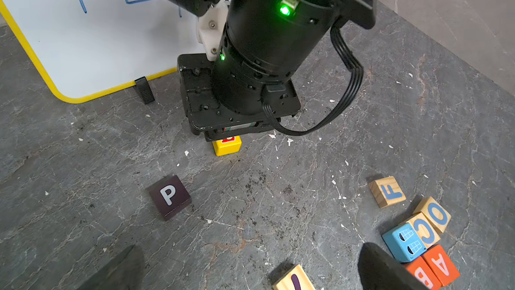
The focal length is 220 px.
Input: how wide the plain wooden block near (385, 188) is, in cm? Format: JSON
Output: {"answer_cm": 3.4}
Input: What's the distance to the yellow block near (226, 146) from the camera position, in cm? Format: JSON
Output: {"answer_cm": 25.3}
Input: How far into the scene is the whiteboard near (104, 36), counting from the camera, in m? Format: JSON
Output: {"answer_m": 0.237}
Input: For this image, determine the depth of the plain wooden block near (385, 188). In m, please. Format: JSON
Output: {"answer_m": 0.270}
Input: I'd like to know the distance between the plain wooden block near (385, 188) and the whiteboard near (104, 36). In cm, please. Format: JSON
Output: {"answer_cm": 35.9}
